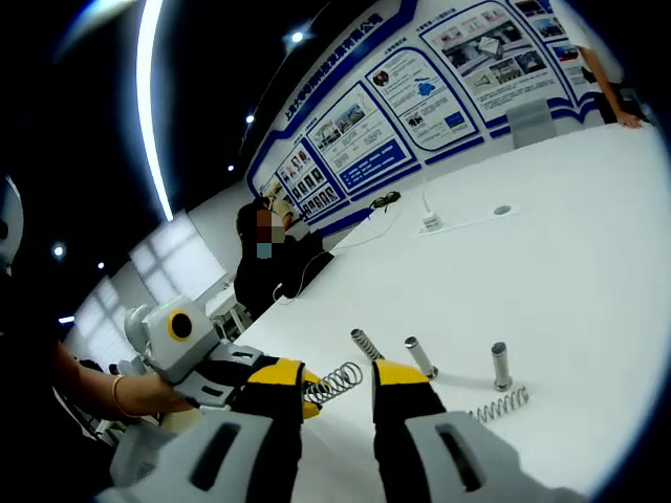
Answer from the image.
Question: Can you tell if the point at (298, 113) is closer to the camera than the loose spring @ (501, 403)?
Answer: No.

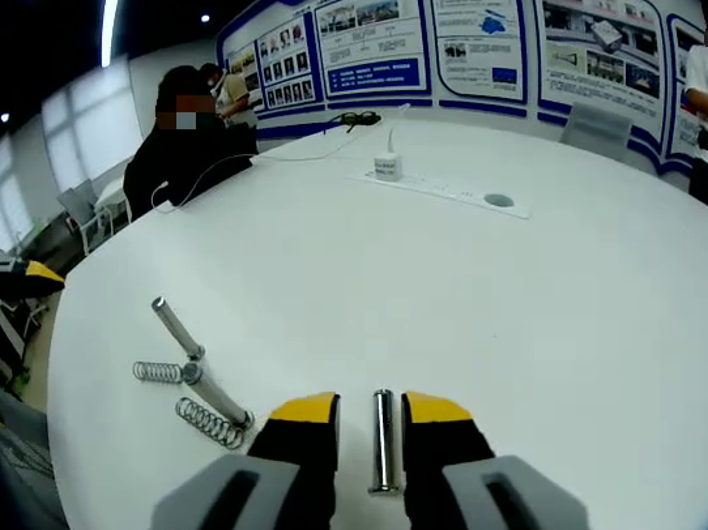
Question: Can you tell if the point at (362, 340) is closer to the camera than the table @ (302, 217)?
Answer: Yes.

